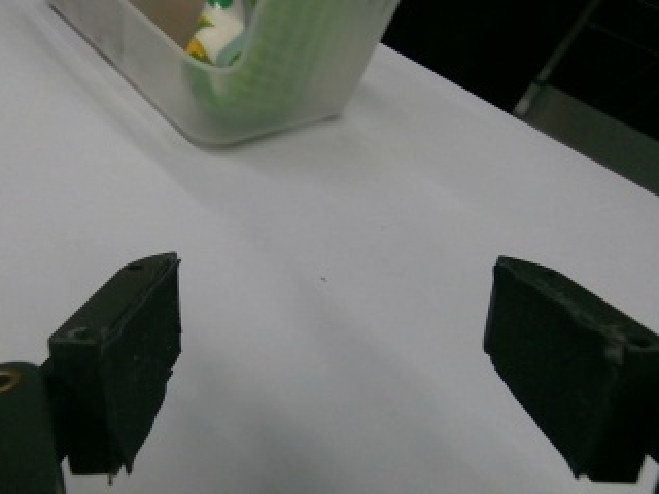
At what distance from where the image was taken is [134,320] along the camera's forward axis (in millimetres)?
71

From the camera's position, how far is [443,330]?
0.206 meters

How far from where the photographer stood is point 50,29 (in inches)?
10.99

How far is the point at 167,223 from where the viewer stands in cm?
19.9

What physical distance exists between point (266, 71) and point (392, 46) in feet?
5.865

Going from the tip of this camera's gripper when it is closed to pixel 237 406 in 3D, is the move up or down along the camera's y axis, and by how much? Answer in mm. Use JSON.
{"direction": "down", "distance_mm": 48}

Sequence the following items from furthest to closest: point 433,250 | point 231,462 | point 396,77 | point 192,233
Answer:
point 396,77 → point 433,250 → point 192,233 → point 231,462

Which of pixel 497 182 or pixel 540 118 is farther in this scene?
pixel 540 118

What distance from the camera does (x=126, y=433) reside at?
0.068m

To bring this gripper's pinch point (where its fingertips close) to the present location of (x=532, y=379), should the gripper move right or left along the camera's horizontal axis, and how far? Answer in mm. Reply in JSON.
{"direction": "right", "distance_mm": 39}

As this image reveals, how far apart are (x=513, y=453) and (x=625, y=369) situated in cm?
12.3

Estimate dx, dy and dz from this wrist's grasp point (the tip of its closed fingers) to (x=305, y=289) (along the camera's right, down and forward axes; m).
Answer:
(-0.010, 0.012, 0.085)

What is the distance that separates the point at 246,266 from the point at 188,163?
0.074 metres

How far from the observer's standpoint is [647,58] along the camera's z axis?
142.9cm

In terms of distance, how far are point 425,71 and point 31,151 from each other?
354mm

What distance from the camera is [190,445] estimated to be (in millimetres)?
138

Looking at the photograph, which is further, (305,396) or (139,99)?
(139,99)

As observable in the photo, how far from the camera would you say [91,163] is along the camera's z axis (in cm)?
20.9

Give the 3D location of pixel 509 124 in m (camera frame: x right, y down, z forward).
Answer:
(0.158, -0.108, 0.409)

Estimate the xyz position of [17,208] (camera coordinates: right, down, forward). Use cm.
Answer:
(-13.2, -1.6, 17.7)

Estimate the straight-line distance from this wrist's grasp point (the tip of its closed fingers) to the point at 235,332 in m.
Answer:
0.073

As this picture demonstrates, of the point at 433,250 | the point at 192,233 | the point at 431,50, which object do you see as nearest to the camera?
the point at 192,233

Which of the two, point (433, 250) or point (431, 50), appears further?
point (431, 50)

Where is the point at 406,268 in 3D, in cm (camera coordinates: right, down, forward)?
(3.8, 1.1, 22.9)

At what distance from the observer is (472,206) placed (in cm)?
29.2

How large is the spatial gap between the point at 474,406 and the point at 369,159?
0.165 meters

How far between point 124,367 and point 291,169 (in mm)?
199
